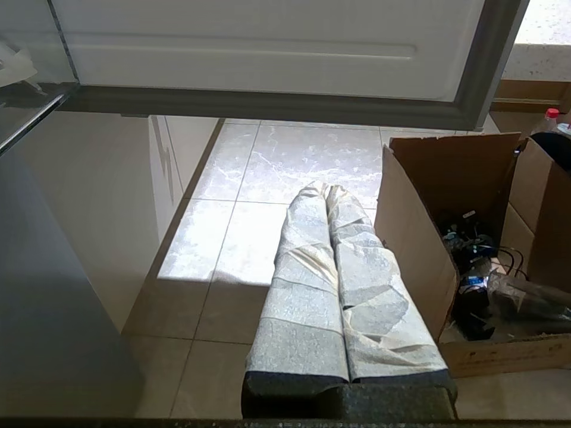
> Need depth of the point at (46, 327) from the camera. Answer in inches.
23.3 inches
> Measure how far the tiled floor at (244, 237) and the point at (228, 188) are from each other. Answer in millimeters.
319 millimeters
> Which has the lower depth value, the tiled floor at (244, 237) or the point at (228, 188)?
The tiled floor at (244, 237)
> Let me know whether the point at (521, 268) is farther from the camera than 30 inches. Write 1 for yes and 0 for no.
1
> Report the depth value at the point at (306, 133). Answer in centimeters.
201.0 centimeters
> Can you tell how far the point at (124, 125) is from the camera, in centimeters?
101.0 centimeters
